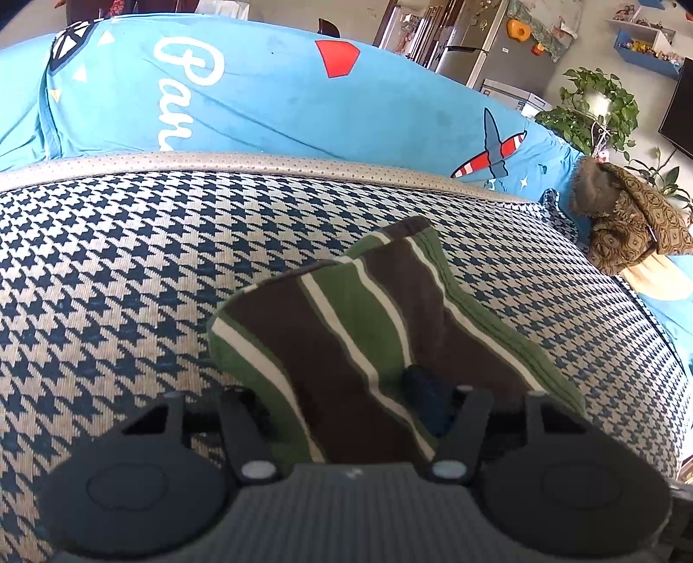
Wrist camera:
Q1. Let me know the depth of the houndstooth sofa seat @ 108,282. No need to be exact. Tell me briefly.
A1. Estimated at 16 cm.

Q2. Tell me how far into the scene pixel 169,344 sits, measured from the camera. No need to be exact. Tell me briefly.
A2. 15 cm or so.

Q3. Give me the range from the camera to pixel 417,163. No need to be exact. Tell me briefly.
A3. It's roughly 43 cm from the lens.

